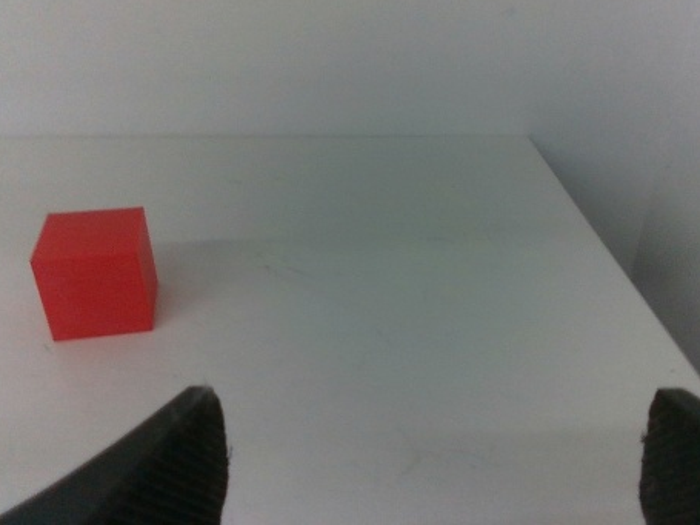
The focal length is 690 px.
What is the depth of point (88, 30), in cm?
56.8
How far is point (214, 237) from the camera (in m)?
0.473
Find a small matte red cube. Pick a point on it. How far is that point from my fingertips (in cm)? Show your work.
Where the fingertips would meet: at (434, 439), depth: about 11.9 cm
Small matte red cube: at (91, 262), depth: about 35.0 cm
Forward = object depth - fingertip depth = 35.0 - 11.9 = 23.1 cm
Right of the fingertips: about -15.8 cm
Down from the fingertips: about -2.7 cm
Total distance = sqrt(forward^2 + right^2 + down^2) = sqrt(23.1^2 + (-15.8)^2 + (-2.7)^2) = 28.1 cm
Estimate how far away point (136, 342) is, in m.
0.374
